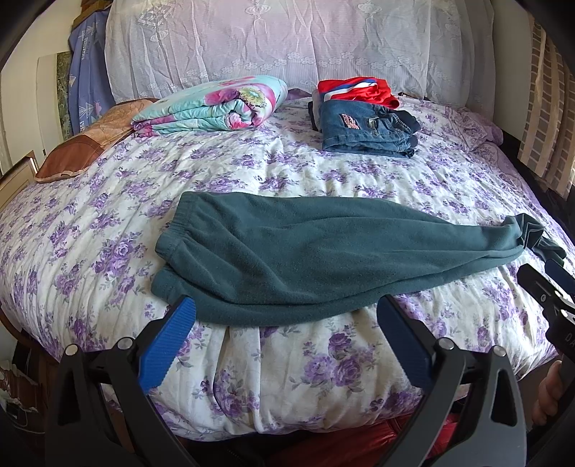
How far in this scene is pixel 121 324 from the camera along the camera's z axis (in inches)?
5.25

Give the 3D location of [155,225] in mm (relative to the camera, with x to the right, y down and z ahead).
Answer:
(-149, -13, 222)

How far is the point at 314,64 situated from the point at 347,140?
1.872 ft

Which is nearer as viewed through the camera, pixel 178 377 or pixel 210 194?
pixel 178 377

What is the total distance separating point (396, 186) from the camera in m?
0.33

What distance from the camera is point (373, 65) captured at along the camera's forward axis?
24.32 inches

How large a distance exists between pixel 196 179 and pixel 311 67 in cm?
75.2

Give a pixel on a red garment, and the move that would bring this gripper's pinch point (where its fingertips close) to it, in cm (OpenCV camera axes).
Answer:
(356, 90), offset (20.1, -44.8, 37.2)

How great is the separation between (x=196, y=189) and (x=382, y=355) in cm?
28.7

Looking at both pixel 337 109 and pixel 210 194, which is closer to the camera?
pixel 210 194

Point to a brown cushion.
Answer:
(83,151)

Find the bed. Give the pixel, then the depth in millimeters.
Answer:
(252,172), 324 millimeters

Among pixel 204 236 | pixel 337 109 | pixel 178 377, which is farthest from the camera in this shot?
pixel 337 109

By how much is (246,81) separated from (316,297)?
0.72m

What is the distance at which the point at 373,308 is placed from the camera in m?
0.16

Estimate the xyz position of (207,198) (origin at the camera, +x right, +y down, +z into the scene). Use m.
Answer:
(-0.077, -0.037, 0.208)

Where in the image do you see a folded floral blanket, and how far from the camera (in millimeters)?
(216,108), 493 millimeters

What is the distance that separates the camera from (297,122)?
24.11 inches

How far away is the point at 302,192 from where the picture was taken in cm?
30.7

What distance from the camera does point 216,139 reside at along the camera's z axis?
0.47 metres

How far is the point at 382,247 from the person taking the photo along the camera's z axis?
0.681 ft
